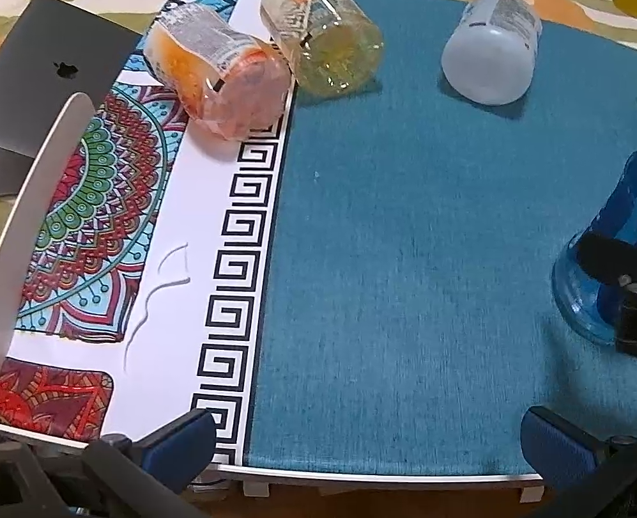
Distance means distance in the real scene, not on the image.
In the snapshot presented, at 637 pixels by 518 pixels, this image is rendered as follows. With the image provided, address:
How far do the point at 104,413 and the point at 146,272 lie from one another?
0.243ft

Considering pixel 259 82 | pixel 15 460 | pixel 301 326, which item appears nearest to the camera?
pixel 15 460

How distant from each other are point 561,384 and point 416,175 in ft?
0.46

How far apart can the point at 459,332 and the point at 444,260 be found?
0.130 ft

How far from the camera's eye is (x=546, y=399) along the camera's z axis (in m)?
0.20

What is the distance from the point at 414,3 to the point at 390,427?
349 mm

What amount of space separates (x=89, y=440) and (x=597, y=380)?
0.24 m

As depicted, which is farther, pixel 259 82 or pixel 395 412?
pixel 259 82

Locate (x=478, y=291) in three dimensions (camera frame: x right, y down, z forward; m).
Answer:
(0.080, 0.016, 0.229)

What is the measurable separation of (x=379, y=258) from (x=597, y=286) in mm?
108

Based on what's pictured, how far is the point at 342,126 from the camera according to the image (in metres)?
0.28

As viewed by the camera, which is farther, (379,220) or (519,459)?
(379,220)

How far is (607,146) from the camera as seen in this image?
0.29 meters

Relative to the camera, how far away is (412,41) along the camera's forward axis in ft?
1.10

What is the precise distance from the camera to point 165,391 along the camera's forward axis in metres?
0.20

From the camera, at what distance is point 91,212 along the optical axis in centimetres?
24.2

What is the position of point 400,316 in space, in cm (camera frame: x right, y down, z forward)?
(3.9, 2.7, 22.1)

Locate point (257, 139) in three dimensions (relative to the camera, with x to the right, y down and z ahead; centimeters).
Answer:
(-3.7, -7.1, 27.6)

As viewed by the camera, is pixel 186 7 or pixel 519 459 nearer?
pixel 519 459

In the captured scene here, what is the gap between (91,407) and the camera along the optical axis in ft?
0.61

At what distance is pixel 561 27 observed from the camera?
14.69 inches

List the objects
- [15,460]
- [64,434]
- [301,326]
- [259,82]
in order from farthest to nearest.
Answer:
[259,82], [301,326], [64,434], [15,460]

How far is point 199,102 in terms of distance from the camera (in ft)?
0.78
